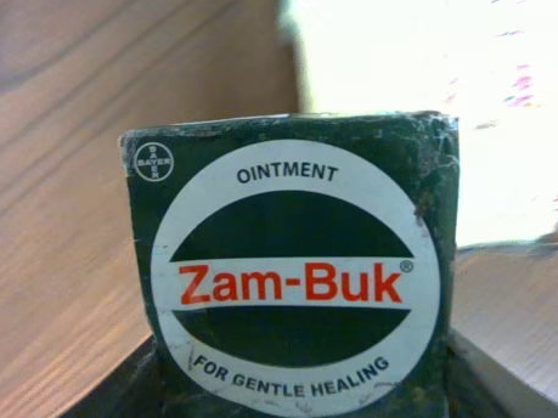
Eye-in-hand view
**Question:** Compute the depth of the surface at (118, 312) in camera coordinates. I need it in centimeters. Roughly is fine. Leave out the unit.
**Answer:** 23

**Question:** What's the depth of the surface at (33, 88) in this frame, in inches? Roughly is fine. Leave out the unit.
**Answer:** 9

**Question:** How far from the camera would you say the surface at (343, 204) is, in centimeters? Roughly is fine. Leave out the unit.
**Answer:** 6

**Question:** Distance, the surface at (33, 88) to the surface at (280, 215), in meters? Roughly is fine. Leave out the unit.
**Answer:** 0.23

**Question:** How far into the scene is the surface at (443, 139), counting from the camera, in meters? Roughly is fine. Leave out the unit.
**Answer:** 0.06

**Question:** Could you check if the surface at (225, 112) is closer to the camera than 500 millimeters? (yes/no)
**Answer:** Yes

